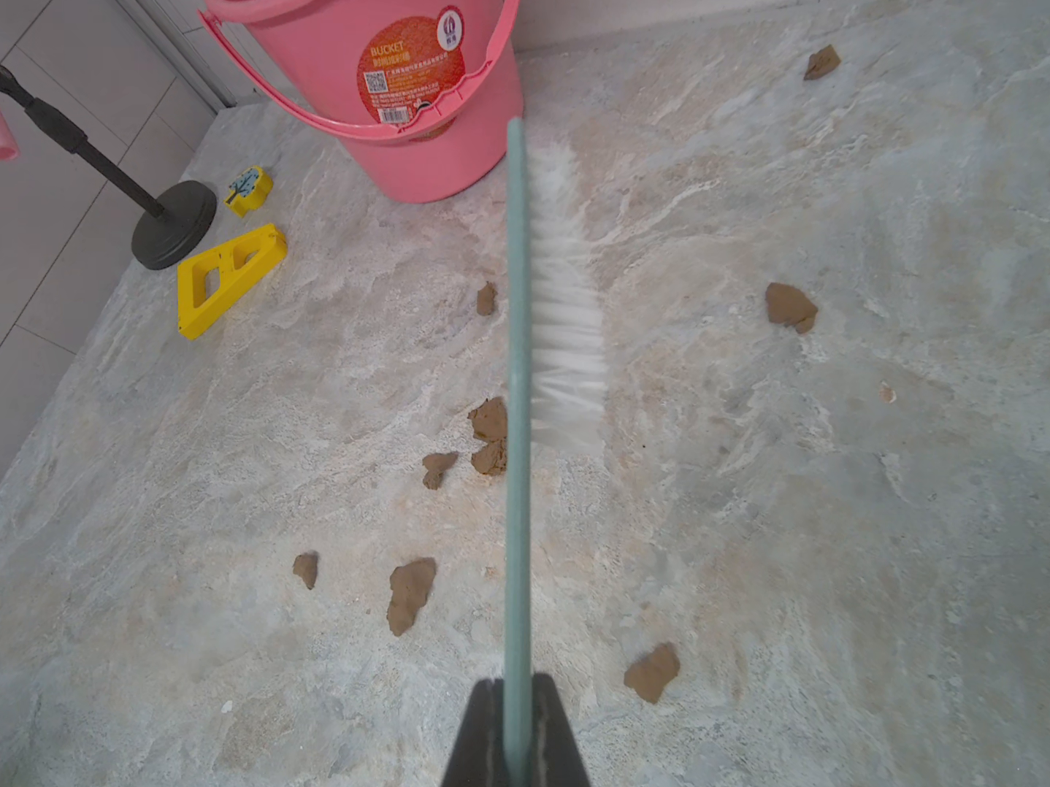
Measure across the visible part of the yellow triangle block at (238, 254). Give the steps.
Actual size ≈ 12.9 cm
Opposite edges: (178, 310), (271, 224)
Size in pixels = √((271 − 178)² + (310 − 224)²) = 127 px
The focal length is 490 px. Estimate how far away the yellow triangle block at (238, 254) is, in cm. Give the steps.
Distance = focal length × actual size ÷ size in pixels = 490 × 12.9 ÷ 127 = 49.8 cm
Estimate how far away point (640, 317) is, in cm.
33.8
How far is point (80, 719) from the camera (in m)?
0.38
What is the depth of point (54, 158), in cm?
56.7
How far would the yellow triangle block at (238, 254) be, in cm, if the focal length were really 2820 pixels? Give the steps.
Distance = focal length × actual size ÷ size in pixels = 2820 × 12.9 ÷ 127 = 286.4 cm
